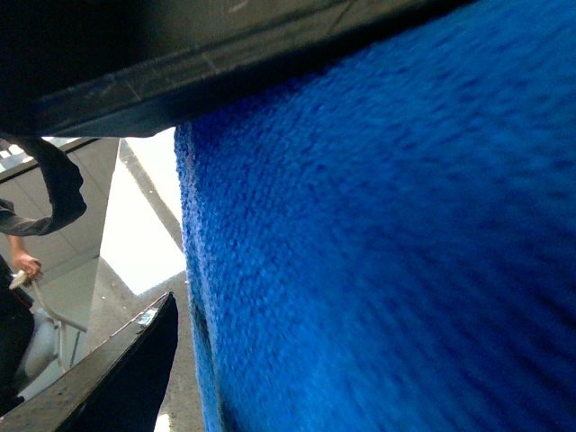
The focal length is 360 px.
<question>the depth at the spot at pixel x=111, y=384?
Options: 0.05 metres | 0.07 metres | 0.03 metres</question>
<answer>0.07 metres</answer>
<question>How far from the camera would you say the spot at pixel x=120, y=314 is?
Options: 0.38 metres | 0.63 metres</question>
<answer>0.63 metres</answer>
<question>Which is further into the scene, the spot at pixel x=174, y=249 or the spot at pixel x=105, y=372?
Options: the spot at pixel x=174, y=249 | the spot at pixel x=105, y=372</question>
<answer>the spot at pixel x=174, y=249</answer>
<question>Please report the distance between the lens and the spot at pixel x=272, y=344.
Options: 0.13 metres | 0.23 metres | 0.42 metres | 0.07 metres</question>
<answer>0.07 metres</answer>
